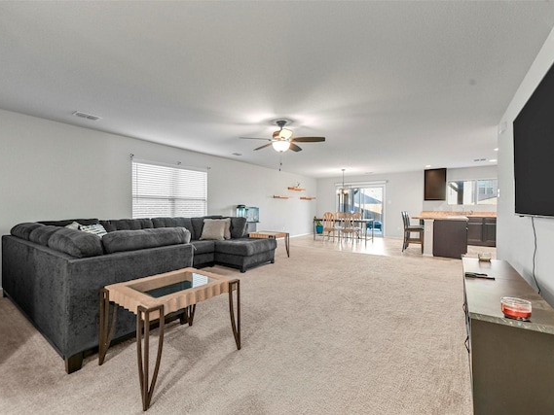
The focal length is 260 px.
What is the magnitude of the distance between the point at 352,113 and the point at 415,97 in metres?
0.74

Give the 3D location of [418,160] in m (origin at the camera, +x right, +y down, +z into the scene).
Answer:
(3.73, -1.24, 7.04)

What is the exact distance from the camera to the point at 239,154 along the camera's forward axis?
20.1 feet

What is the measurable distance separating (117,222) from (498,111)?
5671 mm

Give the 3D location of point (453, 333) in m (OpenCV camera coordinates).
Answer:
(1.52, 1.10, 2.31)

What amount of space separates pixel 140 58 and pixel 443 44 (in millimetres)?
2461

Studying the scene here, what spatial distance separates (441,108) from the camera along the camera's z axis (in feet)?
11.1

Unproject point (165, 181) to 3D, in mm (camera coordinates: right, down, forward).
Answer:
(-2352, -549, 5307)

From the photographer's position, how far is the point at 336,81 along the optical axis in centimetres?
262

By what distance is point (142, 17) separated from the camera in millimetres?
1703

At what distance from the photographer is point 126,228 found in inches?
159

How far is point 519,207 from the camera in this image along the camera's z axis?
212 cm

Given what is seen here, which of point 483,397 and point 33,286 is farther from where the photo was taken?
point 33,286

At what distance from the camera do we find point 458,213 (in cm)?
821

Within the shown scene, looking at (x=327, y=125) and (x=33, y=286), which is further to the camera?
(x=327, y=125)

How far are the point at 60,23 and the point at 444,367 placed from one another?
3.57 m

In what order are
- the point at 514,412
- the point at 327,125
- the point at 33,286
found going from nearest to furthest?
the point at 514,412 < the point at 33,286 < the point at 327,125

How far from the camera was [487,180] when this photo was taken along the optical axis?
802 cm

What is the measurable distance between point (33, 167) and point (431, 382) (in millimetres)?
5093

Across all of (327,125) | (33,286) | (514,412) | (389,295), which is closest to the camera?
(514,412)

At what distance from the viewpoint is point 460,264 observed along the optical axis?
5110mm

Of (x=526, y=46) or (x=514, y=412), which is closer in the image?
(x=514, y=412)

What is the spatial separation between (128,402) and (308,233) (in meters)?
9.46
